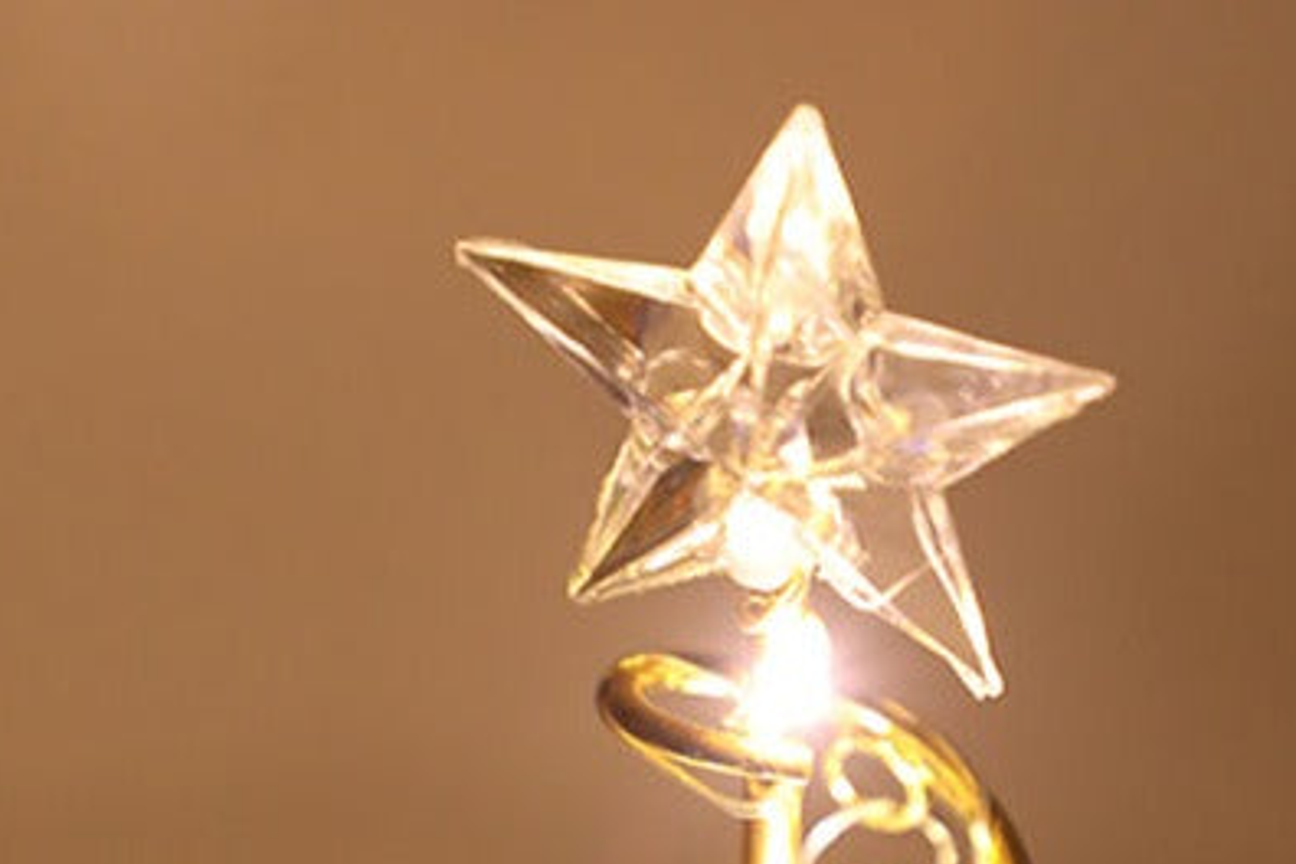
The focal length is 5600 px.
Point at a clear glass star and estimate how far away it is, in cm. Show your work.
Position in the image: (787, 410)
Edge pixels: (459, 247), (996, 672)
Span in the image = √((996 - 459)² + (672 - 247)²) = 685 px
Physical span ≈ 5.4 cm
Depth = focal length × physical span / span in the image = 5600 × 5.4 / 685 = 44.1 cm
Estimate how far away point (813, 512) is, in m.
0.44
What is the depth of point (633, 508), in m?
0.44
